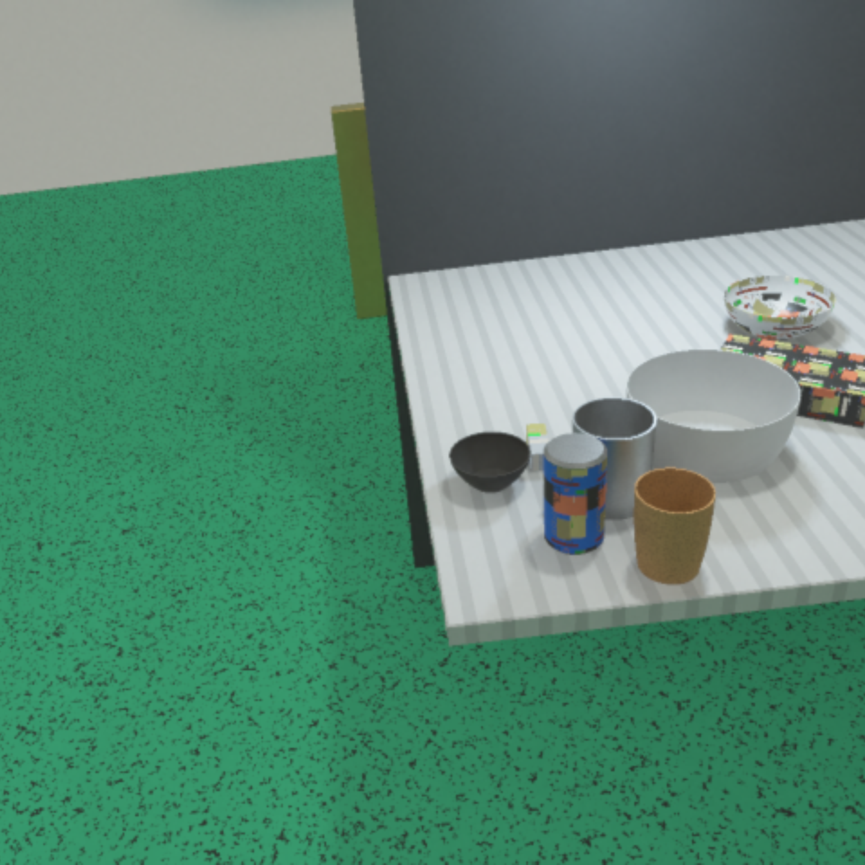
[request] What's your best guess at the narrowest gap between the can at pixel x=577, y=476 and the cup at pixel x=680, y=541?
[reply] 34 mm
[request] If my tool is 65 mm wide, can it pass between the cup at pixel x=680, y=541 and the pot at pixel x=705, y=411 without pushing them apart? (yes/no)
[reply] Yes
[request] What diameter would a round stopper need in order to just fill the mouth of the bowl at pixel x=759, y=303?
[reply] 151 mm
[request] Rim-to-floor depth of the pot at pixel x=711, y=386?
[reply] 83 mm
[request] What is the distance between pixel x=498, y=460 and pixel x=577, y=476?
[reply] 216 mm
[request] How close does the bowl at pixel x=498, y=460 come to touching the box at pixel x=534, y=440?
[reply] 10 mm
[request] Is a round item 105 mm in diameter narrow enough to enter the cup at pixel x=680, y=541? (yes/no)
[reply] No
